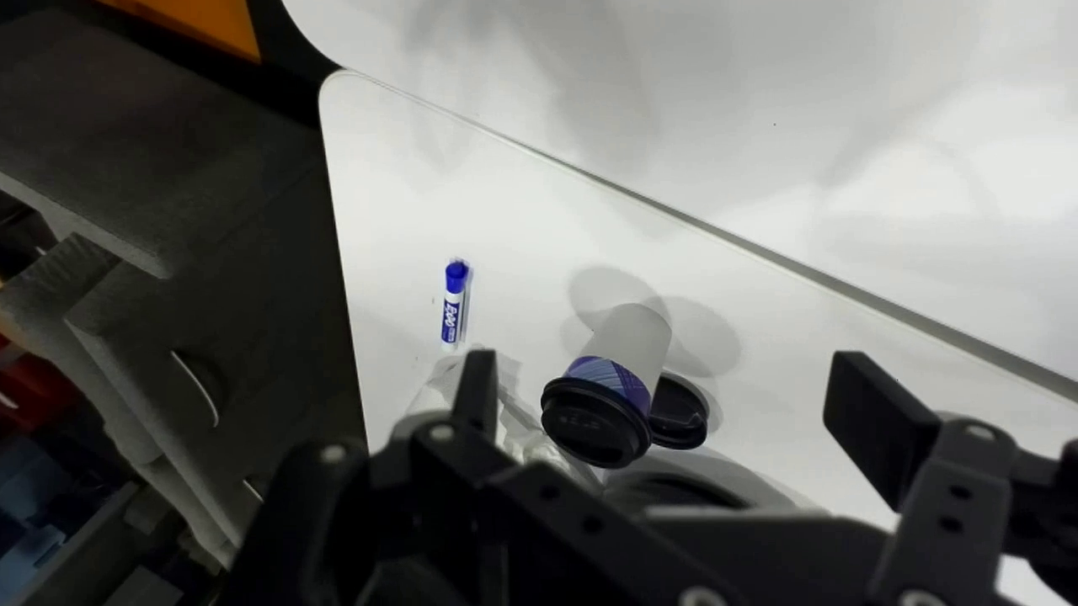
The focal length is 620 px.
The blue marker at (452, 304) from the paper cup at (635, 336), distance (millimetres)? Tell me briefly.
I'd say 183 mm.
Estimate the paper cup at (635, 336)'s real width, not how big it looks in the image. Answer in millimetres. Tell me briefly.
62 mm, roughly.
the paper cup at (635, 336) vs the blue marker at (452, 304), which is further away
Tell me briefly.
the blue marker
how long is the paper cup at (635, 336) actually, not in the image
Answer in millimetres. Tell me briefly.
I'd put the paper cup at (635, 336) at 117 mm.
